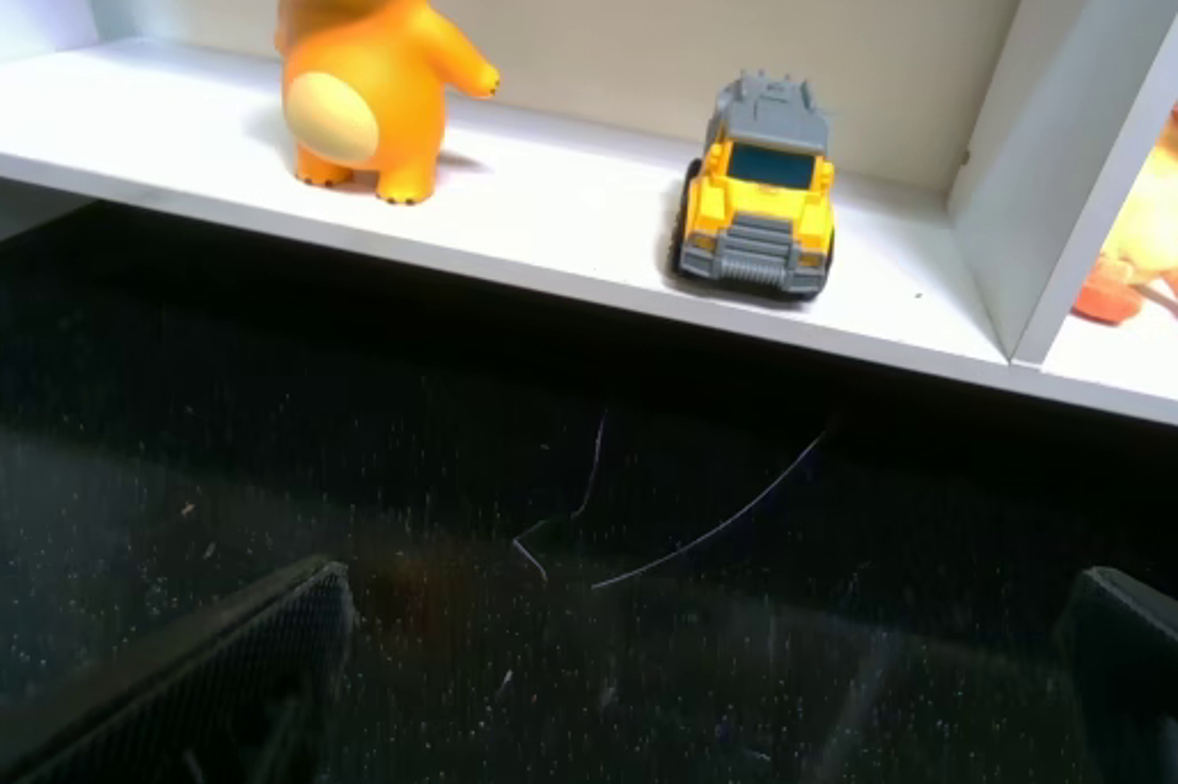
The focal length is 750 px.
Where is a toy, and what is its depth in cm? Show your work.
Pixel: (374, 51)
Edge pixels: (285, 88), (496, 88)
Size in the image = 496 − 285 = 211 px
True size ≈ 8.3 cm
Distance from the camera = focal length × true size / size in the image = 750 × 8.3 / 211 = 29.5 cm
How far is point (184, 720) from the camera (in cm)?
6.8
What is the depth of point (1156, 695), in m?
0.079
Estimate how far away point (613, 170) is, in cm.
39.4
